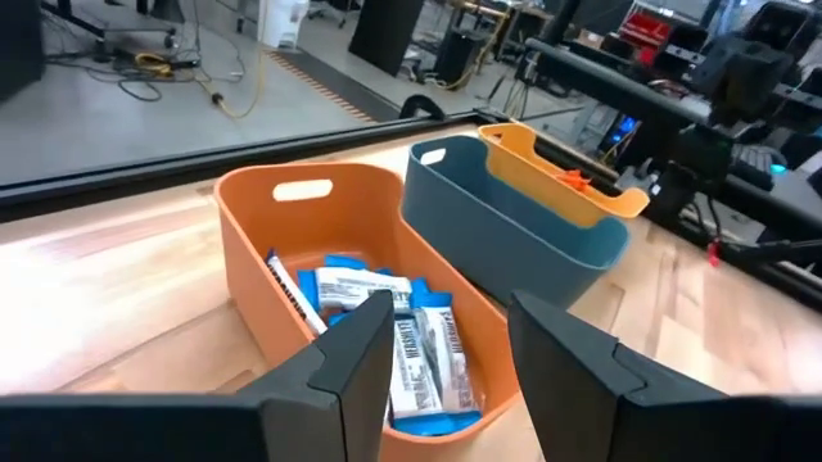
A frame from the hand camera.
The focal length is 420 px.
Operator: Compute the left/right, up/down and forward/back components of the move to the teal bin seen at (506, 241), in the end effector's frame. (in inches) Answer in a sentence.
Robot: Shift 2.5 inches to the right, 2.5 inches down and 8.5 inches forward.
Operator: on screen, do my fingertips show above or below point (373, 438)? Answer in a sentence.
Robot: In the picture, the fingertips are above point (373, 438).
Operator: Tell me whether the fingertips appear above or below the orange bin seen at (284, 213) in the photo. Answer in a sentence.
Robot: In the photo, the fingertips are below the orange bin seen at (284, 213).
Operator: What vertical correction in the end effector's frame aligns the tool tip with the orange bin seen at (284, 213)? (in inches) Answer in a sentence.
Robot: Move 1.3 inches down.
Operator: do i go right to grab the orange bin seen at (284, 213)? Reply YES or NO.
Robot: NO
